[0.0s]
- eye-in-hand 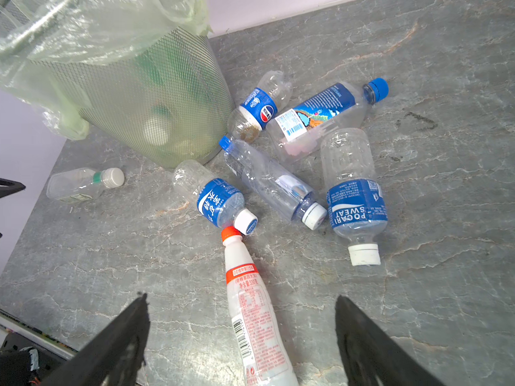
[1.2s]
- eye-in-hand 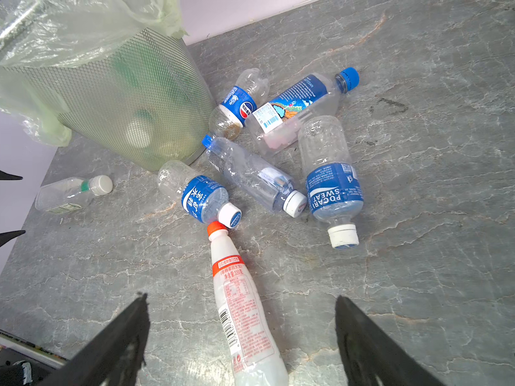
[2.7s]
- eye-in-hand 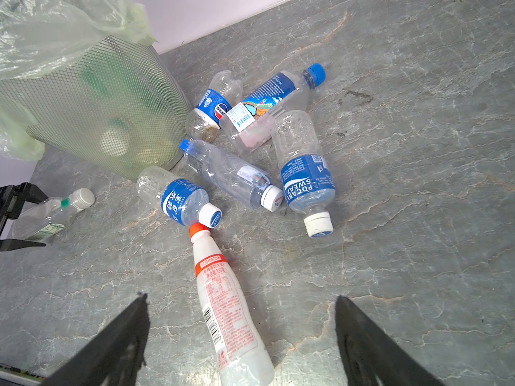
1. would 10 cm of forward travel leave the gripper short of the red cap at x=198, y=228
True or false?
true
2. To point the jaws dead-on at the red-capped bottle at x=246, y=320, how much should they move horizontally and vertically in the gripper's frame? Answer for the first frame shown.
0.8 cm right, then 15.6 cm down
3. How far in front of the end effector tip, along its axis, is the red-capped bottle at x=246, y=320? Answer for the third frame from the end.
9.6 cm
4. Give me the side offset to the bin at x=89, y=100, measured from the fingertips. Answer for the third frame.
19.3 cm left
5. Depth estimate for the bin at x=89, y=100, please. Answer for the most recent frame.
28.0 cm
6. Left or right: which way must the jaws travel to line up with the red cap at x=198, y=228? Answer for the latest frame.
left
